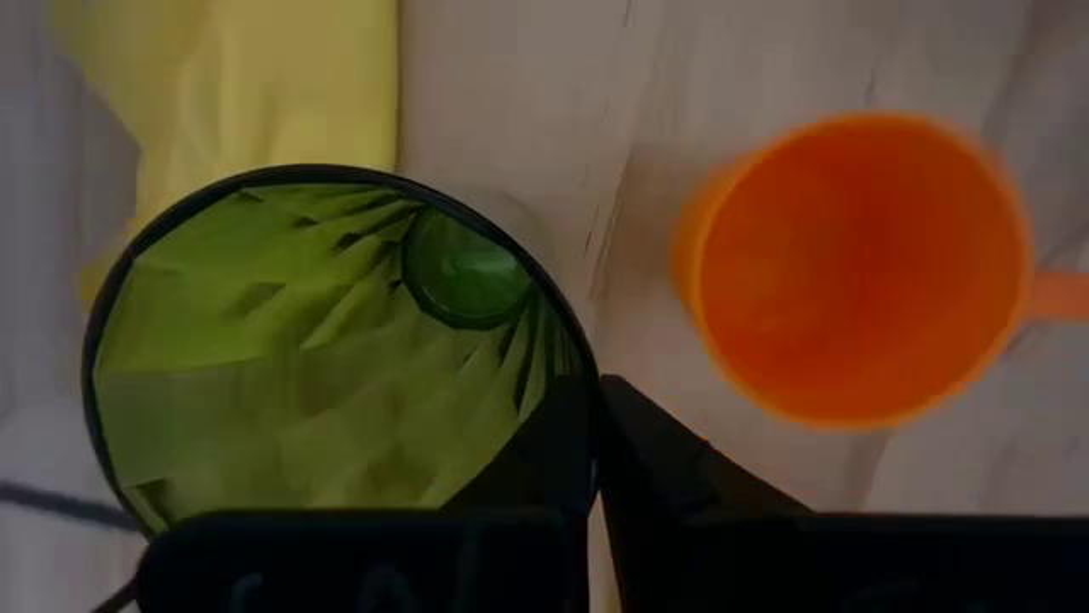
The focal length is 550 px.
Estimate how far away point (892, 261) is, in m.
0.20
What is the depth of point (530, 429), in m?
0.08
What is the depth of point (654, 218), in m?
0.23
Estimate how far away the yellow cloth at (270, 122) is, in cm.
21.0
